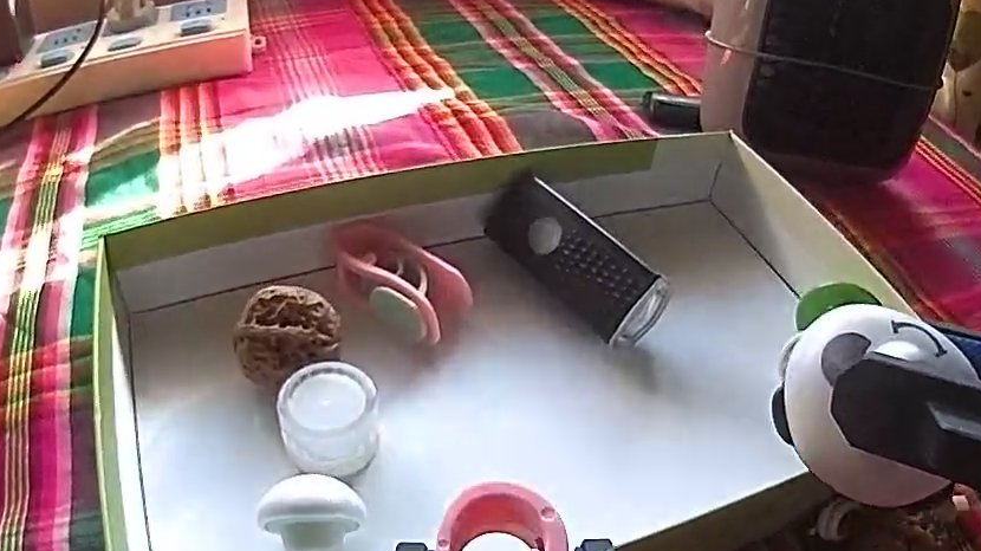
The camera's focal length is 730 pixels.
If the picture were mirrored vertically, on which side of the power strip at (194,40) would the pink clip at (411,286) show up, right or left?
right
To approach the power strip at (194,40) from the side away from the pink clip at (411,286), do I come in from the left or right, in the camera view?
left
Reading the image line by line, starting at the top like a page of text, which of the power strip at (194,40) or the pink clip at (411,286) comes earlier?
the power strip
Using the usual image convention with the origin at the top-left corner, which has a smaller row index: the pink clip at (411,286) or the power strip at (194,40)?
the power strip
